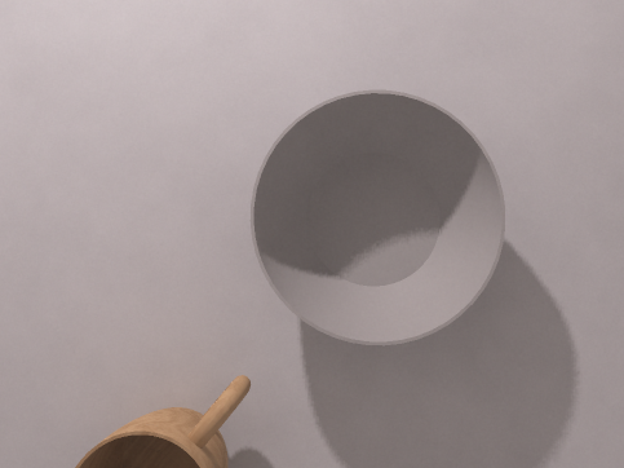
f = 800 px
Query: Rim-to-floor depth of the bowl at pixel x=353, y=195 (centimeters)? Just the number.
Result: 4.9
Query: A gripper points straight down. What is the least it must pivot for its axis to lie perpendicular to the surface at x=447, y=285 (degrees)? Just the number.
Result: 58
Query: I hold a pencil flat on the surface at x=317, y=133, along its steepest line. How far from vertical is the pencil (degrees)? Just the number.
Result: 29
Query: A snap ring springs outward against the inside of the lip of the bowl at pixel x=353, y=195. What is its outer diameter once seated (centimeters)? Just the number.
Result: 13.5
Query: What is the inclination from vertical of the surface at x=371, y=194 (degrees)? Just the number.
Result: 90
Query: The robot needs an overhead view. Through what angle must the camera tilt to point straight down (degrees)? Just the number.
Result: 2
